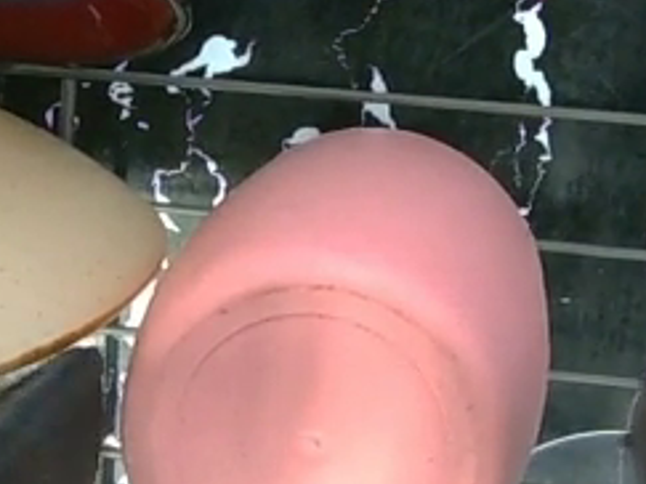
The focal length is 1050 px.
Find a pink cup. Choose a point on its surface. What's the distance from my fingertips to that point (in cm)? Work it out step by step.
Where the fingertips would meet: at (359, 384), depth: about 14.9 cm
Pink cup: at (336, 370), depth: about 13.4 cm
Ahead = object depth - fingertip depth = 13.4 - 14.9 = -1.5 cm
Right of the fingertips: about -0.3 cm
Down from the fingertips: about -0.4 cm
Straight-line distance = sqrt(ahead^2 + right^2 + down^2) = sqrt((-1.5)^2 + (-0.3)^2 + (-0.4)^2) = 1.6 cm
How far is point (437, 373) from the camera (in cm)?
13.4
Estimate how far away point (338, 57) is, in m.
0.257
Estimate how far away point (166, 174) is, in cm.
26.4
